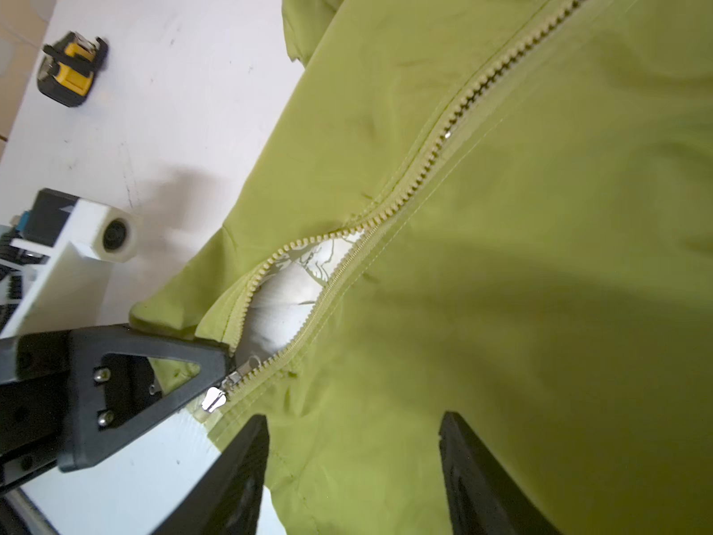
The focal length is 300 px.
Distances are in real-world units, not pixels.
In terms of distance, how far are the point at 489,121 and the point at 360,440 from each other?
156 millimetres

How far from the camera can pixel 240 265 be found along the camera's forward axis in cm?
18.7

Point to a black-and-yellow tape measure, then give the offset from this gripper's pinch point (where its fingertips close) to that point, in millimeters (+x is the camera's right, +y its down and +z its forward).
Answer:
(73,69), offset (-321, -259, 238)

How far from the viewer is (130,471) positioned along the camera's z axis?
9.14 inches

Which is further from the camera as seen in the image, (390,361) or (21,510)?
(21,510)

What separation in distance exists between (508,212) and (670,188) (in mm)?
52

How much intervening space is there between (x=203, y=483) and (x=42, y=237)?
18.5 cm

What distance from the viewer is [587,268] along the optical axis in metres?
0.119

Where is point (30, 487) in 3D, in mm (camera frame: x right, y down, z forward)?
(-298, 186, 276)

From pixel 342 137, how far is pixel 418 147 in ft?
0.143

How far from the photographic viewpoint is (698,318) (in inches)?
4.10

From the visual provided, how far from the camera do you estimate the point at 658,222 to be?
10.8 centimetres

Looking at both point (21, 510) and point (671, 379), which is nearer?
point (671, 379)

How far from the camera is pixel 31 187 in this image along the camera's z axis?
0.373 m

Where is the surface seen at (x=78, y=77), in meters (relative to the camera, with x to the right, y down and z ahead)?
(-0.322, -0.206, 0.339)

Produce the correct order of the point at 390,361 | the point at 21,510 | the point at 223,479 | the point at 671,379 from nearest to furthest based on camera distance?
the point at 223,479 < the point at 671,379 < the point at 390,361 < the point at 21,510

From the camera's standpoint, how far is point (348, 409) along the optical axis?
6.33 inches

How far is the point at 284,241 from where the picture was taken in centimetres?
17.9
